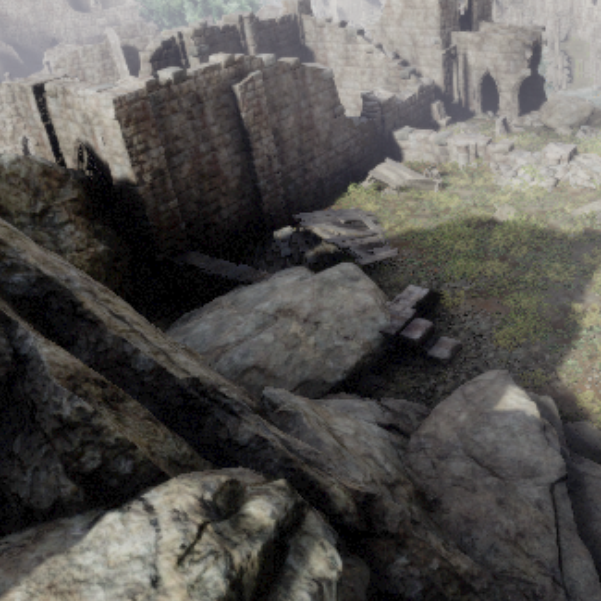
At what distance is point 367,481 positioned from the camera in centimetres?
959

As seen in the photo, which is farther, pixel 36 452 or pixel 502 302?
pixel 502 302

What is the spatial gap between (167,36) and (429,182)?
16.1 m

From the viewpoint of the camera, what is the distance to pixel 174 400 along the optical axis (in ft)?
29.4

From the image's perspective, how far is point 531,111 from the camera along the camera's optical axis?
34738mm

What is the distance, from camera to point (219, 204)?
23965 mm

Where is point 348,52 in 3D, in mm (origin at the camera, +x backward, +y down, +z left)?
(-35302, -15577, -2969)

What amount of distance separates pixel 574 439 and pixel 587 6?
63.4m

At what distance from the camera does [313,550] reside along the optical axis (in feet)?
19.0

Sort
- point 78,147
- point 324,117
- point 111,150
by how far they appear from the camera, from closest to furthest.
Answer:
point 111,150 < point 78,147 < point 324,117

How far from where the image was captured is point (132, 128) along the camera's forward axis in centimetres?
1992

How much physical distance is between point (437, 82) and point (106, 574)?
3752cm

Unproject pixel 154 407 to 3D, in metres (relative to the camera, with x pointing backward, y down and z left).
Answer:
(-9.03, 1.38, 1.91)

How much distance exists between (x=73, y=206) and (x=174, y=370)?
11054mm

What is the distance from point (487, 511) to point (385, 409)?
4212mm

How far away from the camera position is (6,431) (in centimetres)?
722

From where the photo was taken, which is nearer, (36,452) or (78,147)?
(36,452)

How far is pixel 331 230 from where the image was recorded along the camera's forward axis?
22.3m

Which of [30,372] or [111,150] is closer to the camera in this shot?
[30,372]

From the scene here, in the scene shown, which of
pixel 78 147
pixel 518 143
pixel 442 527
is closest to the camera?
pixel 442 527

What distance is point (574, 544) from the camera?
909cm

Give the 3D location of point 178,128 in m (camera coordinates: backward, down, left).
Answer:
(-21.56, -6.25, 4.22)

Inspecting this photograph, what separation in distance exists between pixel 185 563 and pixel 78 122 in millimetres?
19573
